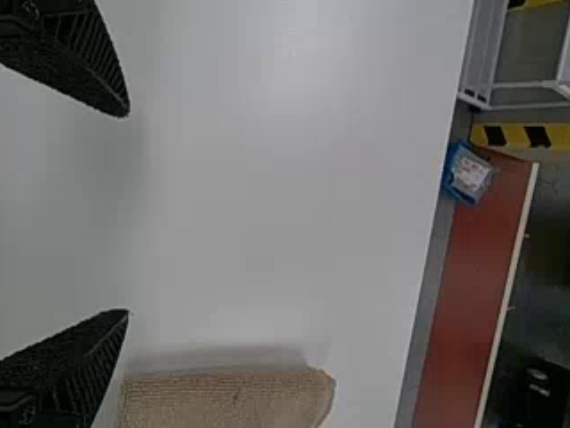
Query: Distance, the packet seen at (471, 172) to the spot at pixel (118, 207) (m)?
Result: Straight line: 1.854 m.
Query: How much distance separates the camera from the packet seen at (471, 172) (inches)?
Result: It's 70.7 in away.
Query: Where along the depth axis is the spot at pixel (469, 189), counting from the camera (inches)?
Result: Estimated at 72.0 in.
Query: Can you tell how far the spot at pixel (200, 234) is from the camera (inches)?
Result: 10.2 in.
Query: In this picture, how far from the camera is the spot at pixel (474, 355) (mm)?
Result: Maybe 2454 mm.
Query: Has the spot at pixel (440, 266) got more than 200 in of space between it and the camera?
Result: No.
